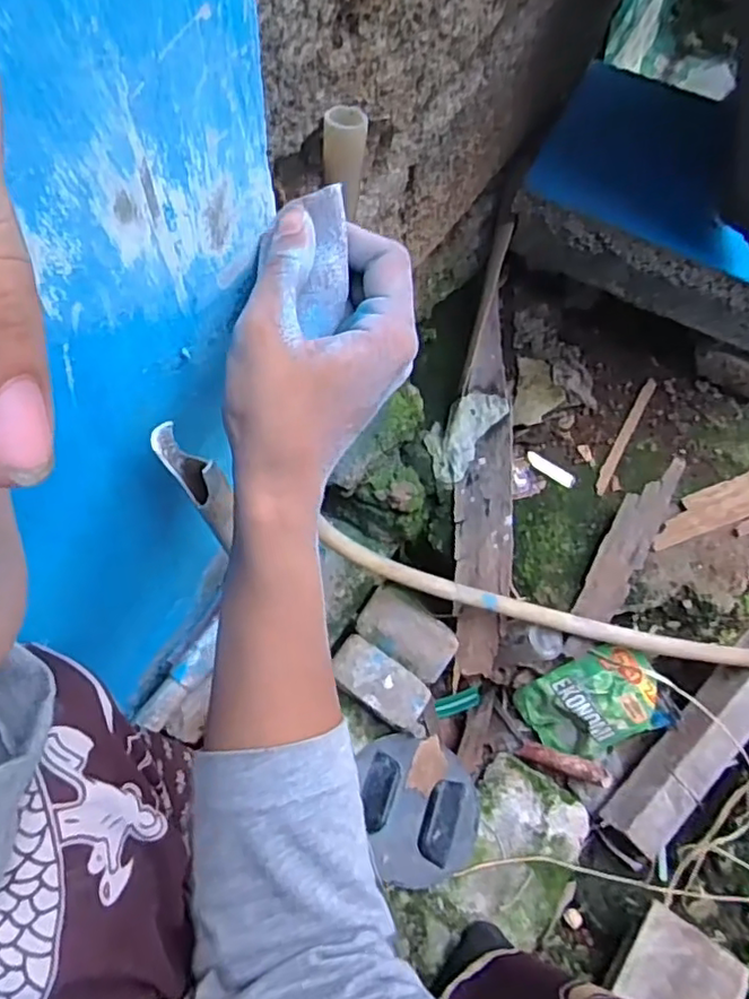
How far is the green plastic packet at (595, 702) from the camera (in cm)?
72.0
